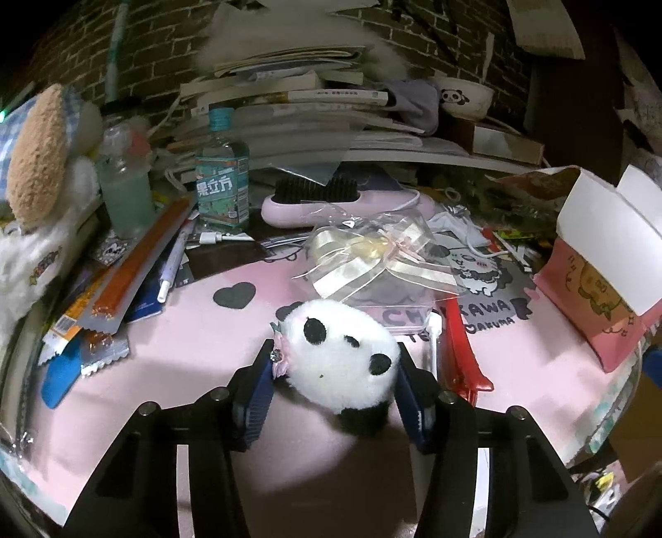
Estimate how far from the lens the point at (298, 333) is.
a) 4.2 in b) 7.8 in
a) 4.2 in
Which is closest to the camera between the point at (362, 102) and the point at (500, 193)?
a) the point at (500, 193) b) the point at (362, 102)
b) the point at (362, 102)
How far is the point at (298, 333) away from the point at (467, 281)?
a) 2.0 in b) 6.6 in c) 3.6 in d) 1.1 in
b) 6.6 in
What is the distance between the camera and the point at (467, 281)?
a) 8.0 in b) 15.5 in c) 30.0 in d) 58.1 in
a) 8.0 in
How far is it from the point at (306, 152) over to the point at (422, 334)?
a) 7.9 in b) 13.3 in c) 22.4 in d) 37.7 in
a) 7.9 in
i need the depth for the point at (306, 152)
a) 13.3 in b) 9.2 in
b) 9.2 in
Camera distance of the point at (244, 291)?
a) 11.0 in b) 6.5 in c) 18.5 in
b) 6.5 in
